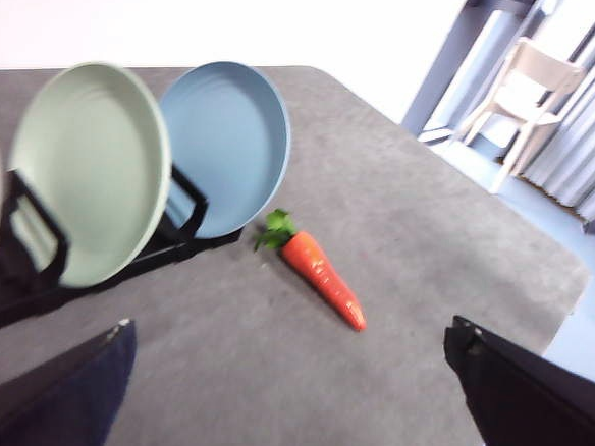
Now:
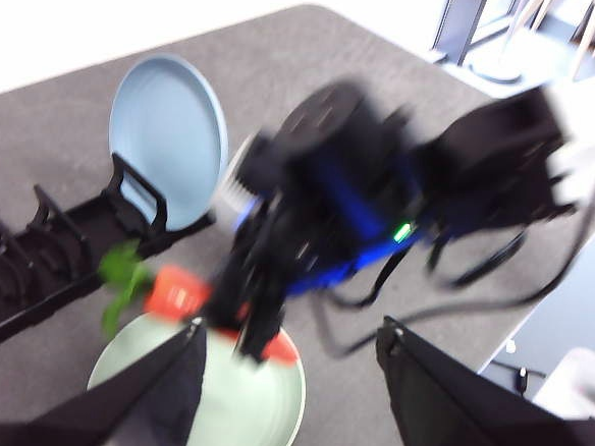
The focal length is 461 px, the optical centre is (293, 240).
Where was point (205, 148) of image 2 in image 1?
[256, 160]
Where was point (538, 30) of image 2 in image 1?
[469, 145]
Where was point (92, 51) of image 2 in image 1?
[109, 53]
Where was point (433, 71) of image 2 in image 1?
[423, 149]
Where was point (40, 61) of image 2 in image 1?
[55, 48]
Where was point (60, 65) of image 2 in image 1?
[74, 58]
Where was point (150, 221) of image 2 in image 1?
[178, 225]
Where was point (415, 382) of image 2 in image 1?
on the gripper
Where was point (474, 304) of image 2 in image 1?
hidden
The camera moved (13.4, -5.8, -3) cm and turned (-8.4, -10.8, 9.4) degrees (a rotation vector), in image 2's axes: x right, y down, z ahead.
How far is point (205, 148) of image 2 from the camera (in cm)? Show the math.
Match in image 1: (256, 160)
Lens distortion: small
With the camera's turn undone = (256, 160) rotated by (8.4, 10.8, -9.4) degrees = (324, 88)
Shift in x = 324 - 205 = 119 px
Pixels from centre = 324 - 293 = 31 px
Depth = (focal length * move right - pixels from centre * move ahead) / shift = (461 * 13.4 - 31 * (-3)) / 119 = (6177.4 - (-93)) / 119 = 6270.4 / 119 = 52.7 cm
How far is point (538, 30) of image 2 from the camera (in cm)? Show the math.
Match in image 1: (469, 145)
Lens distortion: small
With the camera's turn undone = (469, 145) rotated by (8.4, 10.8, -9.4) degrees = (562, 19)
Shift in x = 562 - 538 = 24 px
Pixels from centre = 562 - 293 = 269 px
Depth = (focal length * move right - pixels from centre * move ahead) / shift = (461 * 13.4 - 269 * (-3)) / 24 = (6177.4 - (-807)) / 24 = 6984.4 / 24 = 291.0 cm
